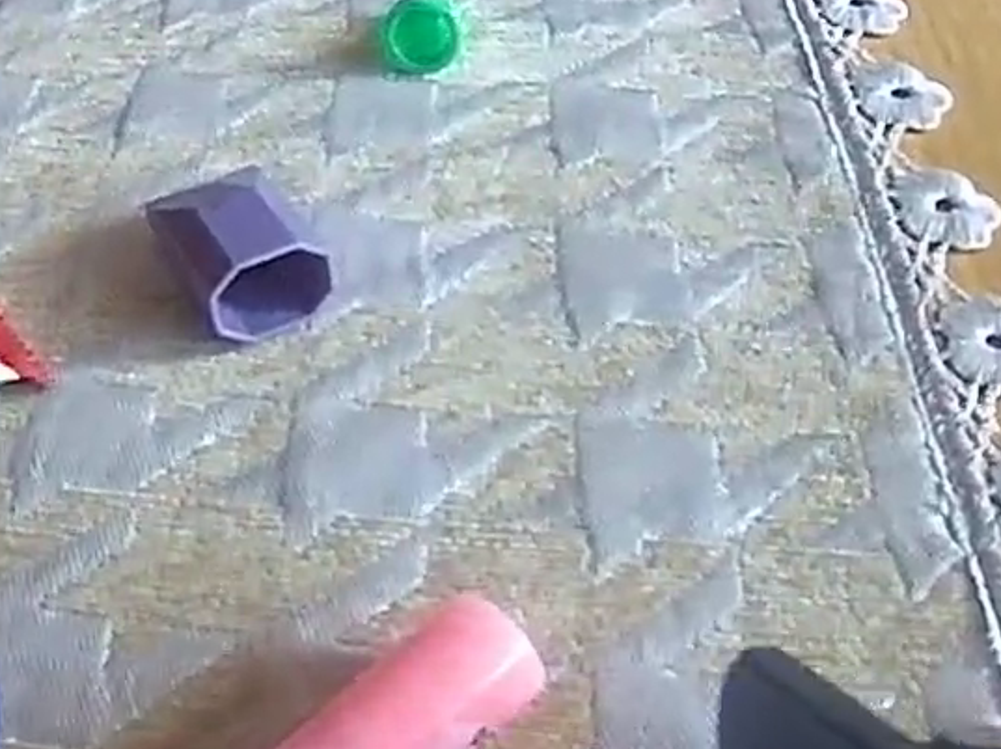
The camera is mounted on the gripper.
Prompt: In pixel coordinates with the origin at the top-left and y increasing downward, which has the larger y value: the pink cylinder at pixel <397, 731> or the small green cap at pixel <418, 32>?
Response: the pink cylinder

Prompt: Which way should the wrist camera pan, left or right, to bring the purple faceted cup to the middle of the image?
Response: left

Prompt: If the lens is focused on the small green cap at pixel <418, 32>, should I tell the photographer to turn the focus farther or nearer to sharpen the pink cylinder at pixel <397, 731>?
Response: nearer

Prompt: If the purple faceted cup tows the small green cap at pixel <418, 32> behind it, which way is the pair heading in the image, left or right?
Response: left

